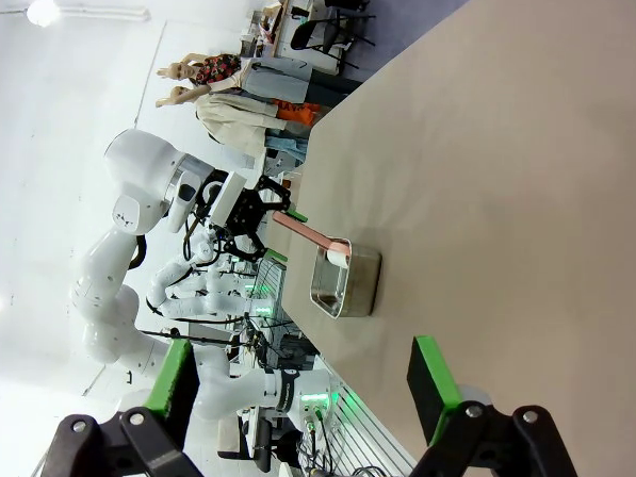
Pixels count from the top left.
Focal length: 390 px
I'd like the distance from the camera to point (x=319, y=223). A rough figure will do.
Close to 3 ft.
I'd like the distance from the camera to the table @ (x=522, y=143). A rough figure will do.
Close to 1 ft.
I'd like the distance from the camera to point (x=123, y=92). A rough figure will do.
Close to 13 ft.
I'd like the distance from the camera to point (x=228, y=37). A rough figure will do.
Close to 14 ft.
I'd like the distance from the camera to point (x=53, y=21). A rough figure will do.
Close to 12 ft.
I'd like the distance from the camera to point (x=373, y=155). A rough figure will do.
Close to 2 ft.
